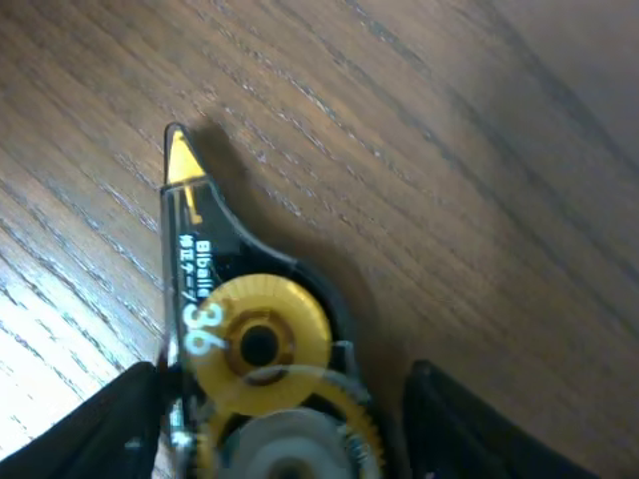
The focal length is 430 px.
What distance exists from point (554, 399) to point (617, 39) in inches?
3.58

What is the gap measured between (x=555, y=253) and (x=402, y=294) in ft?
0.128

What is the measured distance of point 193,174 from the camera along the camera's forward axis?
0.089 meters

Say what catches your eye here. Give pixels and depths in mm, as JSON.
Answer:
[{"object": "wooden table", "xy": [495, 133], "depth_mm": 110}]

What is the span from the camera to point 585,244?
0.365ft

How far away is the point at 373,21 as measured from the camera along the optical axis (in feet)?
0.353

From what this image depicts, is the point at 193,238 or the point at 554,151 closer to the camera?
the point at 193,238

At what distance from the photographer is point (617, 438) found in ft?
0.360

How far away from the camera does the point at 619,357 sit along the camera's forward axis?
11.1cm

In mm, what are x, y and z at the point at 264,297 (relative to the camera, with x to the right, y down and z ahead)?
(-11, 12, 86)

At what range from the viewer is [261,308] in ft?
0.281

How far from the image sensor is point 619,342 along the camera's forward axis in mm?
111

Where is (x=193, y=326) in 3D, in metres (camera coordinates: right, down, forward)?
(-0.025, 0.017, 0.084)

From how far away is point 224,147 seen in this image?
10.2 centimetres

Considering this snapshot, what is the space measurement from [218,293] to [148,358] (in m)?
0.029

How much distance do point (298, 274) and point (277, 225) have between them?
1.7cm

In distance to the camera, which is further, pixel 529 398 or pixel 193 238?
pixel 529 398

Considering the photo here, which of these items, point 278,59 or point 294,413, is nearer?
point 294,413
